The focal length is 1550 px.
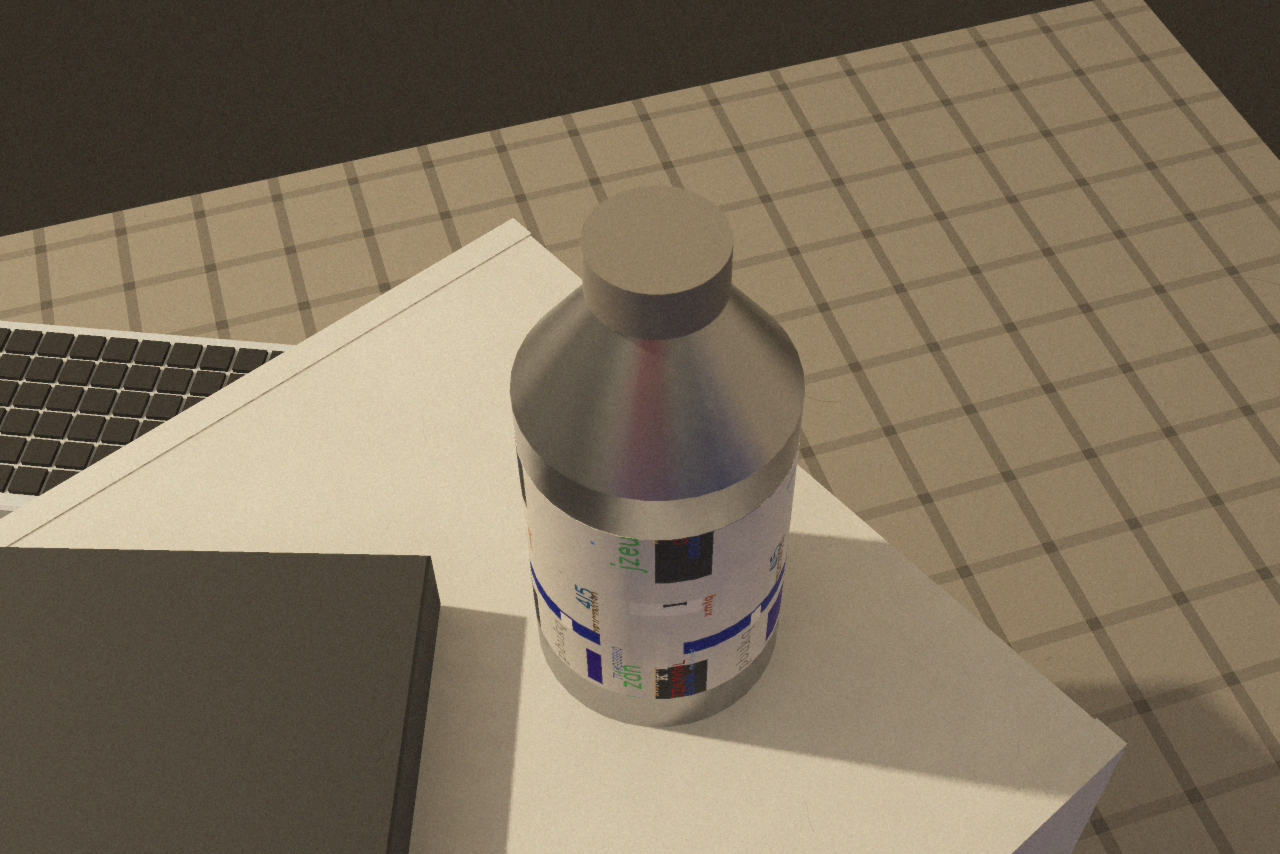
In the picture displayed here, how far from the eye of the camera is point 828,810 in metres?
0.380

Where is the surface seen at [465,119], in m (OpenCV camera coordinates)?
(-0.256, -0.451, 2.279)

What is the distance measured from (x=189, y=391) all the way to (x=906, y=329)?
411 mm

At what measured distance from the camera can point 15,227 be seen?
2149 mm

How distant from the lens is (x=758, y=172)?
993 mm

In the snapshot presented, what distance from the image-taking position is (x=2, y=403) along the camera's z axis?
0.859 meters

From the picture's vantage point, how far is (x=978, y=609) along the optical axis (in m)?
0.790

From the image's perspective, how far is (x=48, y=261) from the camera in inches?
37.42

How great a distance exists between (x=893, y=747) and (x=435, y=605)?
124mm

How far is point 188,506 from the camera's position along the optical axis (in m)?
0.439

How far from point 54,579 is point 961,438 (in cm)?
56.8

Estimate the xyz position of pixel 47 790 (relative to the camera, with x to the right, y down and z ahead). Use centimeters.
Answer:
(-13.7, 8.4, 35.9)

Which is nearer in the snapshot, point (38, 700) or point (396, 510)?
point (38, 700)

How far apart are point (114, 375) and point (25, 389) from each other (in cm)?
4.9

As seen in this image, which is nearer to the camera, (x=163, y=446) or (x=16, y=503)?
(x=163, y=446)

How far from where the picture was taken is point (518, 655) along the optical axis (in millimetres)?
408

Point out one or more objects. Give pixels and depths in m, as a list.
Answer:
- bottle (657, 465): 0.315 m

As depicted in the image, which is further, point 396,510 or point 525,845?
point 396,510
